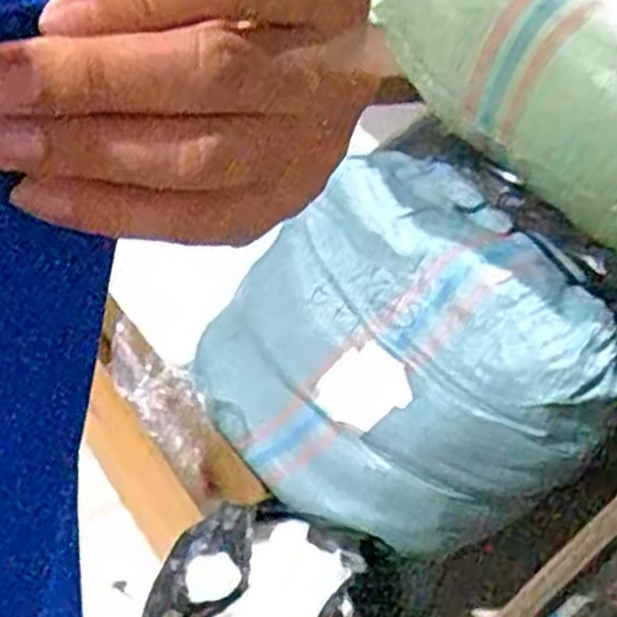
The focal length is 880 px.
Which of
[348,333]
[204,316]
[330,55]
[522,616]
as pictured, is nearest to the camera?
[330,55]

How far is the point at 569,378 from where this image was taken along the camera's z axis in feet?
3.42

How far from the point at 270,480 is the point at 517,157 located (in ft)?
1.96

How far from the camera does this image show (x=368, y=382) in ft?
3.85

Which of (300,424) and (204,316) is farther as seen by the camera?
(204,316)

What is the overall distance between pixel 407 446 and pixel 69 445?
921mm

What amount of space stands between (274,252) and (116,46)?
1.16m

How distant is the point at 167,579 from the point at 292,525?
0.639ft

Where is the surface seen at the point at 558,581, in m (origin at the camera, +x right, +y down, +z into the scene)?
(0.300, 0.330, 1.074)

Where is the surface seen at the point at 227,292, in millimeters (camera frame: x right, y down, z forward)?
(-134, -25, 1429)

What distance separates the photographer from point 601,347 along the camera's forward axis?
1069 mm

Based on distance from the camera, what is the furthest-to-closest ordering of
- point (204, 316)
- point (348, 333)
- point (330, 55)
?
point (204, 316), point (348, 333), point (330, 55)

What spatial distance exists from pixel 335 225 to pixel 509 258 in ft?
0.83

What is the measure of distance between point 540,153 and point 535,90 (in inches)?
3.35

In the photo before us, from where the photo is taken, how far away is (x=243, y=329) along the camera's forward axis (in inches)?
55.07

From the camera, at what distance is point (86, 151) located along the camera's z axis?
0.21 metres

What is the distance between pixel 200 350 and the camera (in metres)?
1.46

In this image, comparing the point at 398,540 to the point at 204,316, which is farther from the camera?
the point at 204,316

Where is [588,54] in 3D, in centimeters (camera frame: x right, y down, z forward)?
(34.8, -31.7, 114.6)

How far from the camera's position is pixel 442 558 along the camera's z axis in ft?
4.07

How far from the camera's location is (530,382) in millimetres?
1051

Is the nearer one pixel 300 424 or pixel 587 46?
pixel 587 46

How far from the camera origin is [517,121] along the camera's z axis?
127.0 cm
